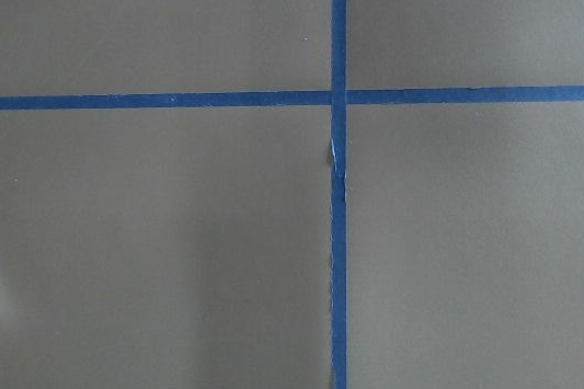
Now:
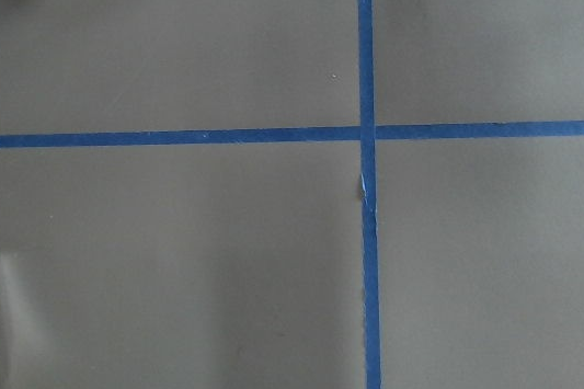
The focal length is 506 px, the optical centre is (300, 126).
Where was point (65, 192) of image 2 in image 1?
[30, 155]
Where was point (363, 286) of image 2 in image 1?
[331, 253]
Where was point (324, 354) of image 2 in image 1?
[291, 321]
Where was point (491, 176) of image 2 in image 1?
[463, 143]
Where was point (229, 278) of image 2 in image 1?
[196, 244]
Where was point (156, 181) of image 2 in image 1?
[122, 145]
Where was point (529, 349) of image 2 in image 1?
[497, 317]
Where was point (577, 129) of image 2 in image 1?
[552, 95]
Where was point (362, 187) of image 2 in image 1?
[331, 153]
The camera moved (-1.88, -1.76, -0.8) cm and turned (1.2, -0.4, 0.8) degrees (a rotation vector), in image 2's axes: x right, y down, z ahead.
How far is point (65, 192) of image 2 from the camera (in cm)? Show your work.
Match in image 1: (30, 155)
Lens distortion: small
Corrected for the turn = (30, 155) rotated by (-1.2, 0.4, -0.8) degrees = (35, 169)
Shift in x = 35 - 65 = -30 px
Pixels from centre = 35 - 300 = -265 px
Depth = (focal length * move right - pixels from centre * move ahead) / shift = (506 * (-1.88) - (-265) * (-0.8)) / (-30) = (-951.28 - 212) / (-30) = -1163.28 / (-30) = 38.8 cm
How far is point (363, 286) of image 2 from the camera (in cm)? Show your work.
Match in image 1: (331, 253)
Lens distortion: small
Corrected for the turn = (331, 253) rotated by (-1.2, 0.4, -0.8) degrees = (337, 264)
Shift in x = 337 - 363 = -26 px
Pixels from centre = 337 - 300 = 37 px
Depth = (focal length * move right - pixels from centre * move ahead) / shift = (506 * (-1.88) - 37 * (-0.8)) / (-26) = (-951.28 - (-29.6)) / (-26) = -921.68 / (-26) = 35.4 cm
